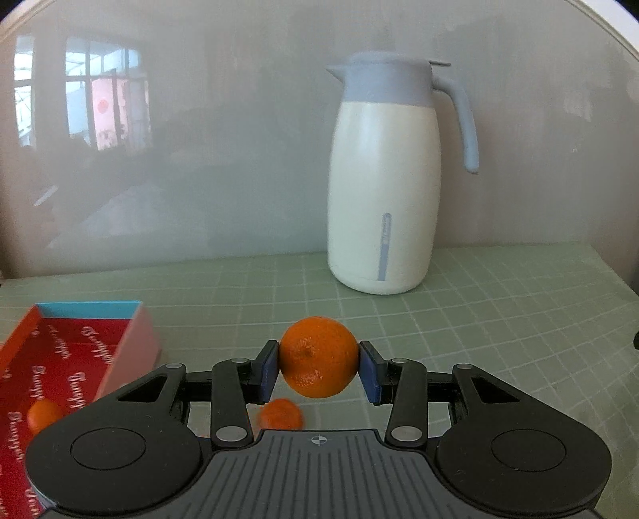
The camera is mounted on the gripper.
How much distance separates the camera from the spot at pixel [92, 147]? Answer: 332 mm, roughly.
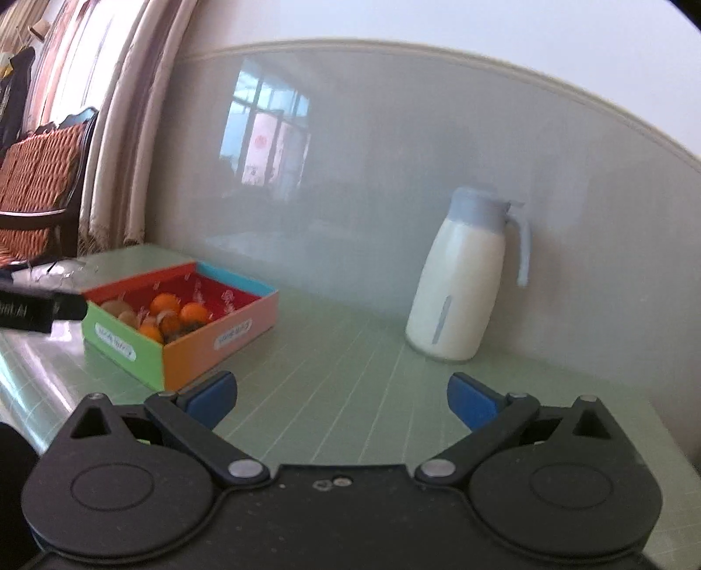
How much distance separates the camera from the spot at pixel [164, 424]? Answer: 68 mm, roughly.
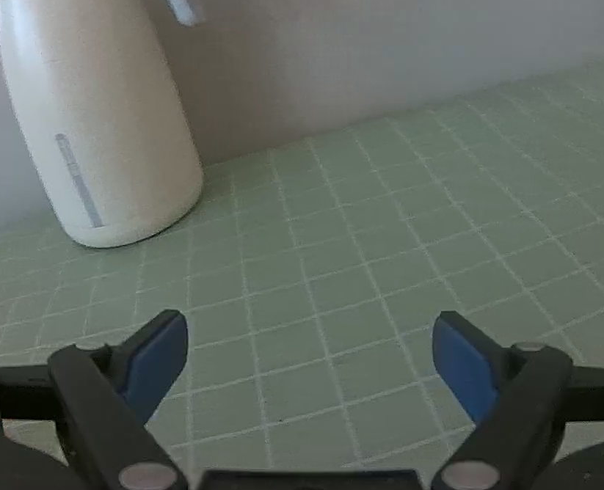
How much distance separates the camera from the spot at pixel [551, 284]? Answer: 279 mm, roughly.
